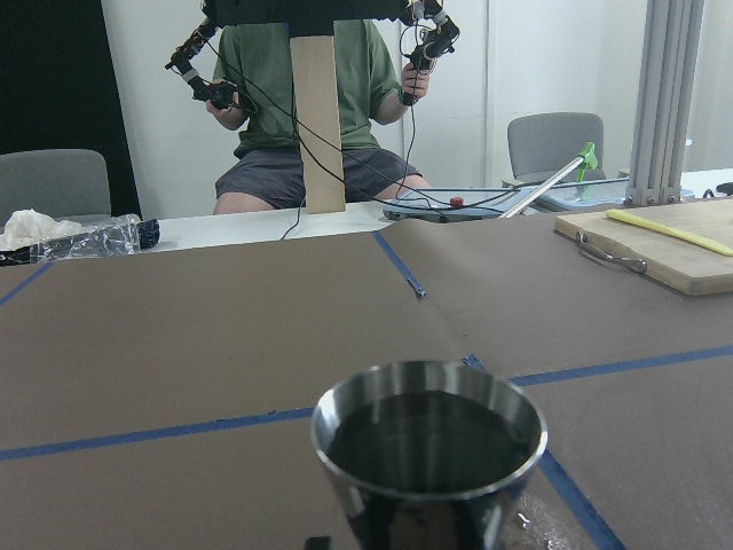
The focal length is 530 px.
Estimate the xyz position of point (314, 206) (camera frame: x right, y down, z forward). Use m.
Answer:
(-0.126, -0.171, 1.278)

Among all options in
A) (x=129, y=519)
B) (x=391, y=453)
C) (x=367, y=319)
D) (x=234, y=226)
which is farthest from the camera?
(x=234, y=226)

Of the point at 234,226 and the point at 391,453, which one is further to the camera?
the point at 234,226

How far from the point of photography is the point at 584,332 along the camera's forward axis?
15.60 inches

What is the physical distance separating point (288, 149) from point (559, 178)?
801 millimetres

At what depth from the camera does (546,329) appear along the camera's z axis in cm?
40.4

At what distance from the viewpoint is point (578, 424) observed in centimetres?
29.3

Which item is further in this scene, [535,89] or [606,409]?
[535,89]

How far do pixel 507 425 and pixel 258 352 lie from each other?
0.301 meters

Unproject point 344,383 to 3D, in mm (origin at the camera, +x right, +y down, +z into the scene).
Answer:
(-5, 24, 124)

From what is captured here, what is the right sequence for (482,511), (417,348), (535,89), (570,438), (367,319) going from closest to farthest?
(482,511) < (570,438) < (417,348) < (367,319) < (535,89)

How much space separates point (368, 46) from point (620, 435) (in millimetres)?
1599

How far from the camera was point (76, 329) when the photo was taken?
0.455 meters

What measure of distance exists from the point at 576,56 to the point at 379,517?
2945 mm

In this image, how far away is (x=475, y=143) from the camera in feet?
8.723

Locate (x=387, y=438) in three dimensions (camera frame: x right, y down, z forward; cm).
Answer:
(0.5, 3.8, 12.8)

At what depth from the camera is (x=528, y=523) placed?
0.756 ft

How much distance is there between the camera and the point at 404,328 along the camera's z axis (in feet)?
1.379

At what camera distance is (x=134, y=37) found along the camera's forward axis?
2.211 meters

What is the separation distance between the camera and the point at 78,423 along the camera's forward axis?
32.2cm

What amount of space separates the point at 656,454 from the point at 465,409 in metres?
0.195

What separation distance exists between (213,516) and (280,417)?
7.8cm

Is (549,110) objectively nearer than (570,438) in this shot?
No
